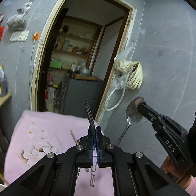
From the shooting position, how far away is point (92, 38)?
1.760m

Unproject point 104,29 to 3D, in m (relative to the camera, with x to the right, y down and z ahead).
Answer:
(0.160, -1.478, 1.589)

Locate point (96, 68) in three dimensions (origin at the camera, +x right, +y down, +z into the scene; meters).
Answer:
(-0.018, -0.557, 1.695)

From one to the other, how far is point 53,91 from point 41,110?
1.458 ft

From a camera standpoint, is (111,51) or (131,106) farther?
(111,51)

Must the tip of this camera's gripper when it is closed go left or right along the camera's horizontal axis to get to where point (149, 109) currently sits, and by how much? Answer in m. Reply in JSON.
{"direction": "right", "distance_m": 0.094}

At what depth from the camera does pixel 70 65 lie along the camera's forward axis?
1.844 m

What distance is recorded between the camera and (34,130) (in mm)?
361

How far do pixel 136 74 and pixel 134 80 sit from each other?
5.3 cm

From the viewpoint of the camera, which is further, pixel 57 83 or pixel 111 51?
pixel 57 83

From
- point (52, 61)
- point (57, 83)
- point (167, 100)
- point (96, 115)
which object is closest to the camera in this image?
point (167, 100)

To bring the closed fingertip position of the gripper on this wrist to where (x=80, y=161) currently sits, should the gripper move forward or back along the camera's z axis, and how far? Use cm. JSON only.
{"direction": "back", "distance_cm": 6.6}

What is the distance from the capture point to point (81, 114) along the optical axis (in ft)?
4.414

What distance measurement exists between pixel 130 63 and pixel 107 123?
723mm

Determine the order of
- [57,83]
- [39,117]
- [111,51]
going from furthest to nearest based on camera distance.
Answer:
[57,83] > [111,51] > [39,117]

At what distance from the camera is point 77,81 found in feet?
3.725

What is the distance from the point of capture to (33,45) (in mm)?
502

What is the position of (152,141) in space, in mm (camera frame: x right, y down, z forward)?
(398, 300, 533)

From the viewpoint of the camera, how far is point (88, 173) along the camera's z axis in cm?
26.7

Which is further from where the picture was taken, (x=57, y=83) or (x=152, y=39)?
(x=57, y=83)

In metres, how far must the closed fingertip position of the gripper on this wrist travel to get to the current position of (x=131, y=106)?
0.086

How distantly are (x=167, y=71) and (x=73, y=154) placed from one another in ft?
2.334

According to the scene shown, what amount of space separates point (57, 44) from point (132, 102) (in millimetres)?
1987

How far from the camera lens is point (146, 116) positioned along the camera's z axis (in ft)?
0.462

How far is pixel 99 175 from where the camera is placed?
0.267 meters

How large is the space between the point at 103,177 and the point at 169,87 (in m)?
0.641

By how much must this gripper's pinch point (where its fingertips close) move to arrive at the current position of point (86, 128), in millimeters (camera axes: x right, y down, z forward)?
(-61, 136, 408)
